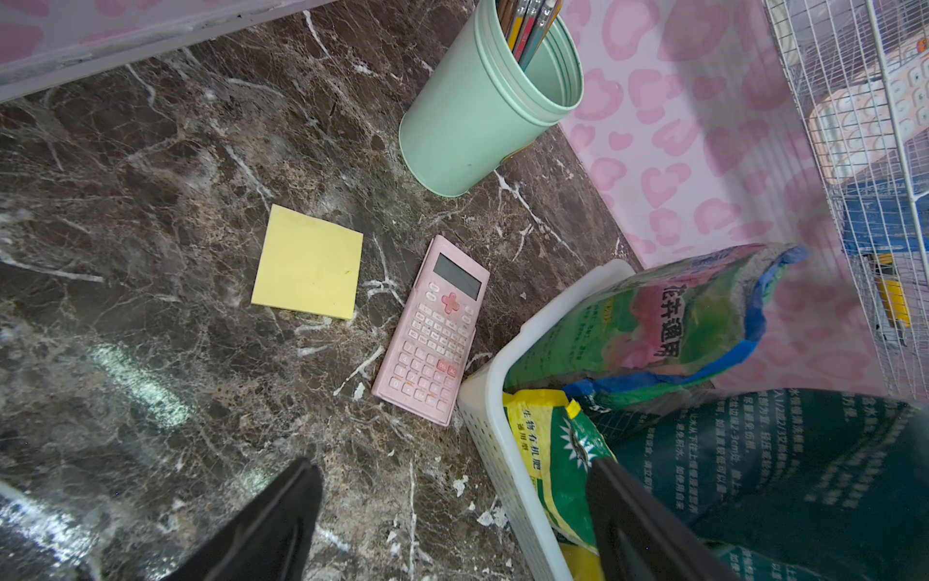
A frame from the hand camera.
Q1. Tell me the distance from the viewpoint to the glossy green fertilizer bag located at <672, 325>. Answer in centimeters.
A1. about 20.2 cm

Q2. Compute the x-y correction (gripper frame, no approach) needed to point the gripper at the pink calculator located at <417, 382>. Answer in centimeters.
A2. 3.2 cm left and 11.4 cm down

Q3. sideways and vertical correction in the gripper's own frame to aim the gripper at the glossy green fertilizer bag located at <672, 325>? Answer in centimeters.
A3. 13.6 cm right and 2.2 cm down

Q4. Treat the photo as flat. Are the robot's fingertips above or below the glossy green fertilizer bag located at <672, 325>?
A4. below

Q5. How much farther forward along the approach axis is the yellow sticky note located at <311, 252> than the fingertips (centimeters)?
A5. about 19.2 cm

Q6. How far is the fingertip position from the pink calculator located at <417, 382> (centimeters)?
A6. about 20.2 cm

